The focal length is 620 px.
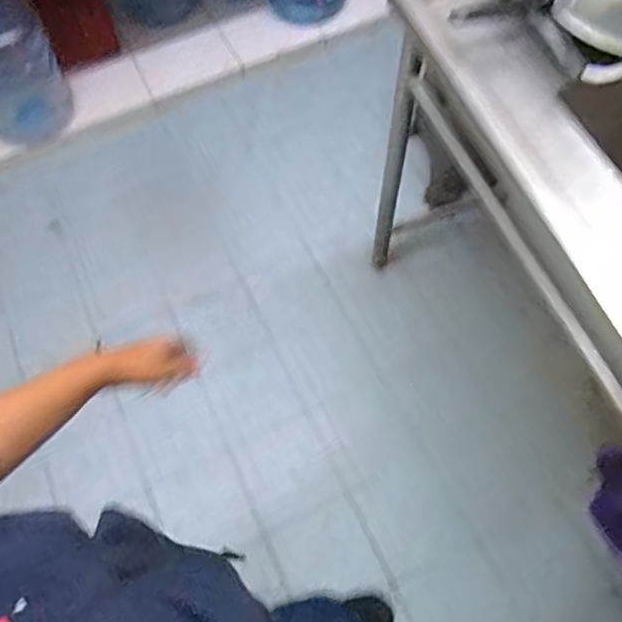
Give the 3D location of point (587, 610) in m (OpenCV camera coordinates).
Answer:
(0.498, 0.537, 1.229)

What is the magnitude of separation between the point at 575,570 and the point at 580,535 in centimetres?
6.4

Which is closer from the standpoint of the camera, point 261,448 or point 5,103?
point 261,448

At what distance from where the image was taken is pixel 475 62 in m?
0.935

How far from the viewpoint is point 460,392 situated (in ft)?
5.008

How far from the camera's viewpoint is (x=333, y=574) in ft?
4.428

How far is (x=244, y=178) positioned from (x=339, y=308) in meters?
0.498

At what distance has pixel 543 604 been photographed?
127.1 cm

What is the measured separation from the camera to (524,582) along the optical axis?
1303mm

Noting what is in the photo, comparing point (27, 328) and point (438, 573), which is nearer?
point (438, 573)

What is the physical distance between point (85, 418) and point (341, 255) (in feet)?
2.545

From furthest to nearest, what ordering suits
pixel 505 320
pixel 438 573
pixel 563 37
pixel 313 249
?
pixel 313 249, pixel 505 320, pixel 438 573, pixel 563 37

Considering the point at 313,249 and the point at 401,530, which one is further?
the point at 313,249

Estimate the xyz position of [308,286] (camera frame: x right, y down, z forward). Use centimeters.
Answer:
(-0.9, -7.0, 171.3)

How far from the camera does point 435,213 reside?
159.0 cm

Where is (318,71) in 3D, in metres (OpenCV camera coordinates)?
(0.024, -0.762, 1.919)

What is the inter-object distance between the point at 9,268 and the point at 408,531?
4.223ft

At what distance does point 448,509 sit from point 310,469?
1.033 feet

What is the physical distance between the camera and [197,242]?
1779 mm

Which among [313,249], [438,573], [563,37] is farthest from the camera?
[313,249]

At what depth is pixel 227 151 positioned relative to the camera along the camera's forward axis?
184.7 cm

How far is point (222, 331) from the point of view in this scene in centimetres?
168.0

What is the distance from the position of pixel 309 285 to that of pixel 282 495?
1.804 ft
